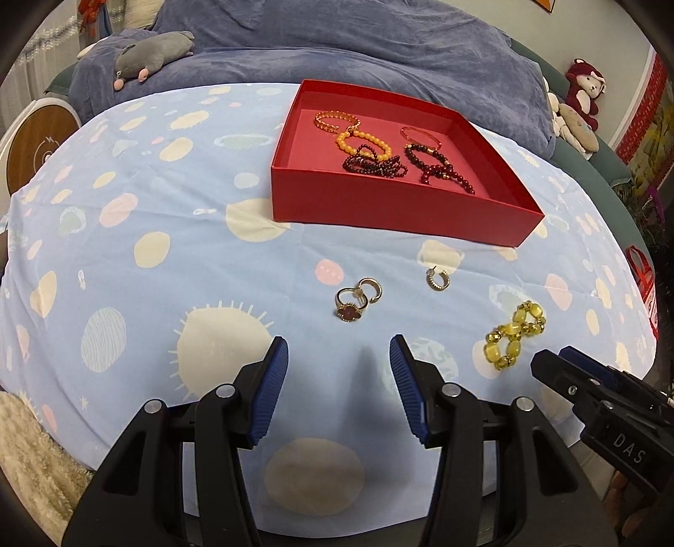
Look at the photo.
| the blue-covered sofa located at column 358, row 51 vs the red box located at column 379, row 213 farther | The blue-covered sofa. |
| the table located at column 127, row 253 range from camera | 15 centimeters. |
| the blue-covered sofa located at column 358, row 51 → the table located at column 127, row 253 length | 125 centimeters. |
